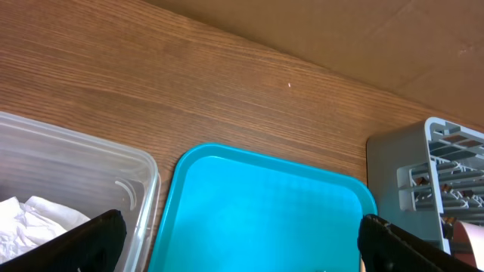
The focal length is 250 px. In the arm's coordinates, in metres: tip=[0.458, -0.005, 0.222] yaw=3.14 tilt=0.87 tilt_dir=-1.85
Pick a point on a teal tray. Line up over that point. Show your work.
Teal tray: at (262, 214)
Where the gripper would land: (183, 228)
Error right in the picture ≈ 0.103 m
Error up in the picture ≈ 0.020 m
Picture right, in the arm's axes = (cos(yaw), sin(yaw)) = (cos(3.14), sin(3.14)) = (-1.000, 0.002)
Picture up, in the arm's axes = (-sin(yaw), cos(yaw)) = (-0.002, -1.000)
Move = error right * picture right + error up * picture up = 0.103 * (-1.000, 0.002) + 0.020 * (-0.002, -1.000) = (-0.103, -0.020) m
Target = tip + move = (0.458, -0.005) + (-0.103, -0.020) = (0.355, -0.025) m
Distance to move = sqrt((-0.103)^2 + (-0.020)^2) = 0.105 m
Lined up already (within 0.02 m)? 0.105 >= 0.02, so no
